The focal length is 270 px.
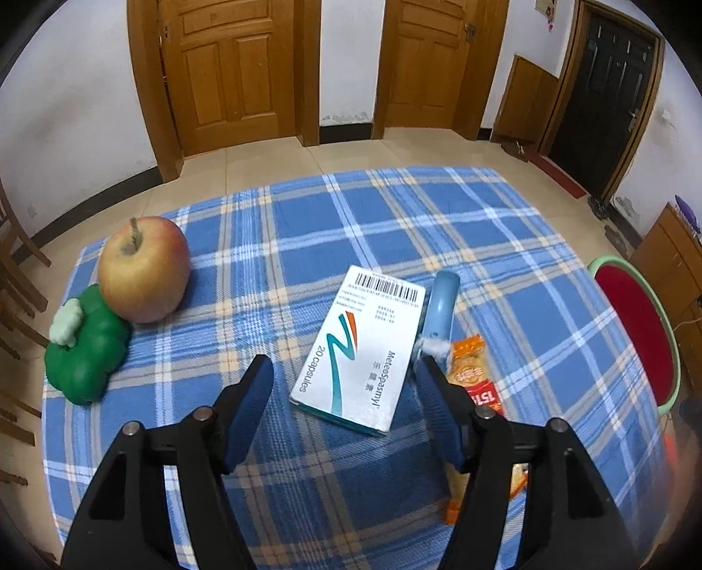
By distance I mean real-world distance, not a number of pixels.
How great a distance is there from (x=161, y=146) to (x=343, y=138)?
3.686ft

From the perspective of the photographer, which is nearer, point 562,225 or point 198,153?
point 562,225

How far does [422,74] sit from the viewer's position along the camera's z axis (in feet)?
4.731

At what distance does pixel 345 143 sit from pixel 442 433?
5.716ft

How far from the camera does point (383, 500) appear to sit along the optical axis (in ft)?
0.340

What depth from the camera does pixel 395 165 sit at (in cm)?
138.1

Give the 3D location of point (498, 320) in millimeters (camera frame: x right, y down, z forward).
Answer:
(106, 21, 169)

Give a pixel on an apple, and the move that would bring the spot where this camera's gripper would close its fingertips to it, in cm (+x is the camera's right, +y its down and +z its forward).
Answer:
(142, 269), offset (-11.8, -4.7, -0.9)

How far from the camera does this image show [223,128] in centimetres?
136.9

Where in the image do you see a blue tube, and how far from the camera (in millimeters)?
(441, 304), 150 millimeters

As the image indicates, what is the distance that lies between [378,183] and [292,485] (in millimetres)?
264

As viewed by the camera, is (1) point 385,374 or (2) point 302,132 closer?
(1) point 385,374

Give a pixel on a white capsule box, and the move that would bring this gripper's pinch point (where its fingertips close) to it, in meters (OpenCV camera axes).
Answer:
[362,350], offset (0.007, -0.005, 0.002)

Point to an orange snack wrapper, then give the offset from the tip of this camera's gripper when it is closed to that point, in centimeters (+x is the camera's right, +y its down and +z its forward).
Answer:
[476, 372], offset (6.9, 0.9, -0.3)

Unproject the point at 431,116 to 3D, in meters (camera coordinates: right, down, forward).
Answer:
(0.667, -1.399, 1.773)

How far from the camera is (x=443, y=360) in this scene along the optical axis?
0.129 metres

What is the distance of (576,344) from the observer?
0.158 metres

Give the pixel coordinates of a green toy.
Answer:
(83,350)

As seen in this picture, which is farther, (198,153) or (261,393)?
(198,153)

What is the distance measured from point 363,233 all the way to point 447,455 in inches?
6.87

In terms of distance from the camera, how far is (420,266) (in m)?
0.194

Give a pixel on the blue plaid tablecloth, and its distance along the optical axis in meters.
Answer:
(395, 219), 0.226 meters

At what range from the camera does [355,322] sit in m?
0.142
